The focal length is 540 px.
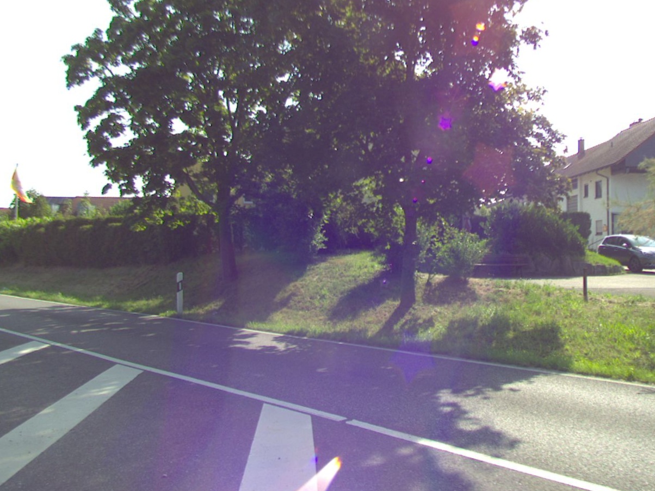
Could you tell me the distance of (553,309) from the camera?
33.2 ft

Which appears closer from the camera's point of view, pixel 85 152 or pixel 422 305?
pixel 422 305

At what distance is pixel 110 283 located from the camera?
2247 centimetres

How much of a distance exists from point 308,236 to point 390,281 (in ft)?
12.4

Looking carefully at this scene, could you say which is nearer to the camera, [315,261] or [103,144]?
[103,144]

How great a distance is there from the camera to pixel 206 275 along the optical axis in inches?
740

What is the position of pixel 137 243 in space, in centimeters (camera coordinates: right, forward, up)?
(-749, 2285, 8)

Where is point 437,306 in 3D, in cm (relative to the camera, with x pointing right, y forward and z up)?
(240, 1158, -130)

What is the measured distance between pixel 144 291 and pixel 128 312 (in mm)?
4349

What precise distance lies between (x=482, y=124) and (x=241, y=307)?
784cm

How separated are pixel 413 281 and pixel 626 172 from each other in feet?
100

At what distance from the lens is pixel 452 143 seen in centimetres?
1016

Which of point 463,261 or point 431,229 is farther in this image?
point 431,229

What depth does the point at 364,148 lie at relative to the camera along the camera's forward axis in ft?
39.7

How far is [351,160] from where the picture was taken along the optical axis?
11537 mm

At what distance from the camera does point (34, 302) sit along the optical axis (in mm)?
19775

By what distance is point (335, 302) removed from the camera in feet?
42.9

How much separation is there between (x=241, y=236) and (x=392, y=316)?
1167 cm

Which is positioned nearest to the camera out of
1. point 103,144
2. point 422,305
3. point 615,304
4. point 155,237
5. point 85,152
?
point 615,304

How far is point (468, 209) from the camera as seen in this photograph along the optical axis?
10718 millimetres

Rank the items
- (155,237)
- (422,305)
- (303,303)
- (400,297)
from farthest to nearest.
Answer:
(155,237) → (303,303) → (400,297) → (422,305)

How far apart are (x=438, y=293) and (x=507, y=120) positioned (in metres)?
4.16

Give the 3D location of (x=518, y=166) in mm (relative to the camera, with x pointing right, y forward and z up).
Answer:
(3952, 10843, 1604)
